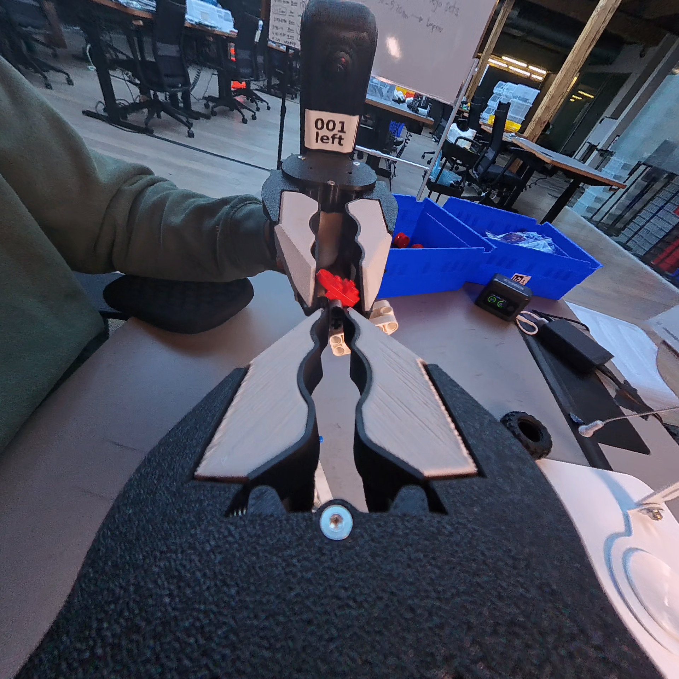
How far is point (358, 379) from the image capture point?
0.358ft

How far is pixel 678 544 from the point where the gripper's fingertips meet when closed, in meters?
0.438

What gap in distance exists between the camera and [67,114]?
2.572 meters

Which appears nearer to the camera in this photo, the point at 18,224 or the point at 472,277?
the point at 18,224

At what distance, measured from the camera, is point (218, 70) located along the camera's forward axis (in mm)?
3622

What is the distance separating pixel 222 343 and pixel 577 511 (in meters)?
0.427

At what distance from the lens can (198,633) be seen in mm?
40

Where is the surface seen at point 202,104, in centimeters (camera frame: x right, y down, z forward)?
(-189.1, -324.2, 393.1)

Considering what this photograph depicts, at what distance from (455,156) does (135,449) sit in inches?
108.04

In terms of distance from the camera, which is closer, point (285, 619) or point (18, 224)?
point (285, 619)

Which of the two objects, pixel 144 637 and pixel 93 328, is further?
pixel 93 328

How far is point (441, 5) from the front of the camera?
5.508 ft

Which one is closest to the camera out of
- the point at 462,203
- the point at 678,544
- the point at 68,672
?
the point at 68,672

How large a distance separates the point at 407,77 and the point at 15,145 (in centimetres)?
241.3

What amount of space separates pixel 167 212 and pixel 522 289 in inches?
21.97

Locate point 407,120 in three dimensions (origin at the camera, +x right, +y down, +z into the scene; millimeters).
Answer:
(594, -1904, 2472)

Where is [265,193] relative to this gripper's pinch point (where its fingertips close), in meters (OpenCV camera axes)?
(-0.050, -0.083, 0.039)

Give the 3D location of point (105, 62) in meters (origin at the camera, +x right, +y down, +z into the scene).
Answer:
(-2.008, -2.375, 2.442)

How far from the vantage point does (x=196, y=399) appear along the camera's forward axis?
0.286 m

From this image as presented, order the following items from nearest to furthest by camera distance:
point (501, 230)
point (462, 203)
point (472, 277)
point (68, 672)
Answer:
point (68, 672) < point (472, 277) < point (462, 203) < point (501, 230)

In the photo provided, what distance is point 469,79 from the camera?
6.169 ft

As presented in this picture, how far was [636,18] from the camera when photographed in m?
4.827

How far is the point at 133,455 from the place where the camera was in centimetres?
23.9

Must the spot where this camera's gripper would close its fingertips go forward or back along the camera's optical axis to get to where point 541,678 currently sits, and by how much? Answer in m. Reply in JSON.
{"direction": "back", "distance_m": 0.116}

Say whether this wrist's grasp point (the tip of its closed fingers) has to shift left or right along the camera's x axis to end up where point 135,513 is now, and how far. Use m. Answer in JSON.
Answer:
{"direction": "left", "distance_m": 0.040}

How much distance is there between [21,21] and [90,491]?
15.497ft

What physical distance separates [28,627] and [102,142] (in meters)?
3.343
